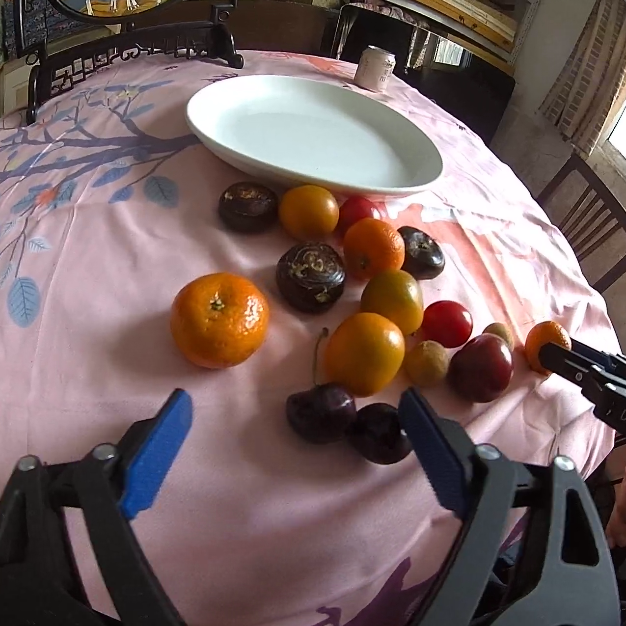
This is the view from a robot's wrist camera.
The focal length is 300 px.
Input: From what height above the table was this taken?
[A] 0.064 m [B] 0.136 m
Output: B
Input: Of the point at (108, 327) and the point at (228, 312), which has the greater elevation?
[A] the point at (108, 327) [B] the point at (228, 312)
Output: B
